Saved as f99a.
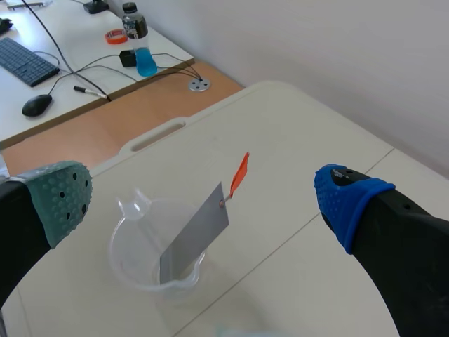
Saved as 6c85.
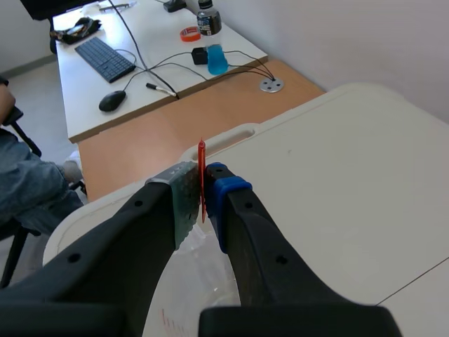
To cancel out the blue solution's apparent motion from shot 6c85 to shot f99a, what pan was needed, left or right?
left
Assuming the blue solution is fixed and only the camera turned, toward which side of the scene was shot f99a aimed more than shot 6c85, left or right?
right
